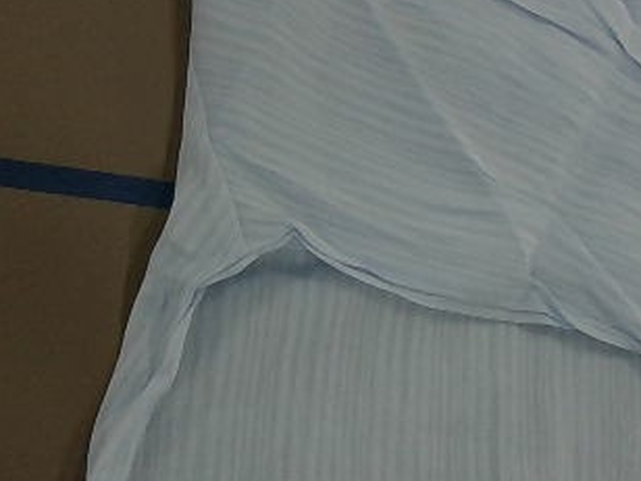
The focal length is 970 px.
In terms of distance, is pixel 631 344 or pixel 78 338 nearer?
pixel 78 338

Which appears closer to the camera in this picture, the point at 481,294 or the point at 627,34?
the point at 481,294

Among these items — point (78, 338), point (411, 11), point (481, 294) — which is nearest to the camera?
point (78, 338)

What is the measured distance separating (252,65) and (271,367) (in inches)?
4.35

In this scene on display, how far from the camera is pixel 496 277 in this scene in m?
0.35

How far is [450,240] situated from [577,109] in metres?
0.08

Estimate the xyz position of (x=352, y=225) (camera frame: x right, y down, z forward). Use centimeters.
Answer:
(1.2, -0.5, 34.5)

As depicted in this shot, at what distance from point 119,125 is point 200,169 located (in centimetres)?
3.2

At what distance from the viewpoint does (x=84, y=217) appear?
32.8 centimetres

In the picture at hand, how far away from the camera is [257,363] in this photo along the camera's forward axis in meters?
0.33

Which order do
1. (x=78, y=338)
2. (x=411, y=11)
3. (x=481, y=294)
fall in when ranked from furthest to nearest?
(x=411, y=11) → (x=481, y=294) → (x=78, y=338)

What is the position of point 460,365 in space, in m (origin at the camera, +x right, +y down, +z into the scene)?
(0.050, 0.044, 0.343)

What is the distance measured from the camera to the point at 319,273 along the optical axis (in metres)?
0.34

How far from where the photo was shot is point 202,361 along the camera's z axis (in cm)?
32.1

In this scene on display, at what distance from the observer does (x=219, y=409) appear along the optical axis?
0.32m

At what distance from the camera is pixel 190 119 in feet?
1.13

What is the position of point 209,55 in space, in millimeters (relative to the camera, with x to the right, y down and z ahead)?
(-40, -67, 352)

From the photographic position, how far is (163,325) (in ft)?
1.04

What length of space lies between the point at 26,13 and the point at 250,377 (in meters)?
0.15

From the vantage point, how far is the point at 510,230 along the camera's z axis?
357 millimetres

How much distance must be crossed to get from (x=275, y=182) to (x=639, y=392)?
0.509 ft

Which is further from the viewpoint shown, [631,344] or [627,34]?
[627,34]

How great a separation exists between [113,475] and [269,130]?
13.0cm
